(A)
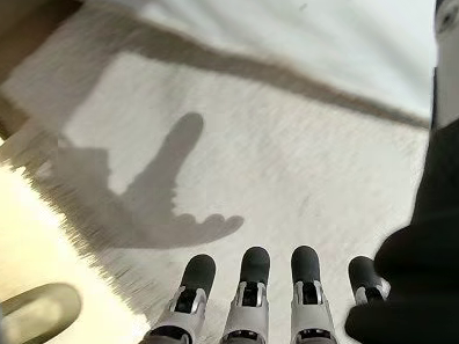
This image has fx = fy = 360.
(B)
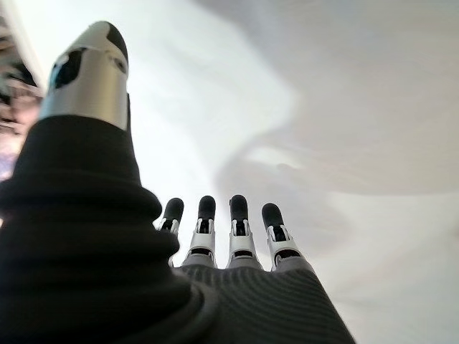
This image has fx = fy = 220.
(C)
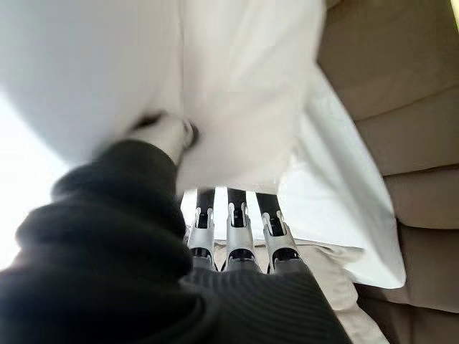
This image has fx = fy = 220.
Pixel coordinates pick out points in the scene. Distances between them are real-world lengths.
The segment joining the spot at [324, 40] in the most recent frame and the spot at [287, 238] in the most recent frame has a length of 34.8 centimetres.
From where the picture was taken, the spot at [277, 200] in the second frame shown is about 34.4 centimetres away.
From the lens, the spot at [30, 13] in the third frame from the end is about 27.4 centimetres away.
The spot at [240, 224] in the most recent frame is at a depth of 11.3 centimetres.
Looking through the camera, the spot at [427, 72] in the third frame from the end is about 21.7 centimetres away.
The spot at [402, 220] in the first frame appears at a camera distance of 23.6 centimetres.
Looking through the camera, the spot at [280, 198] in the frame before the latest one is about 34.2 centimetres away.
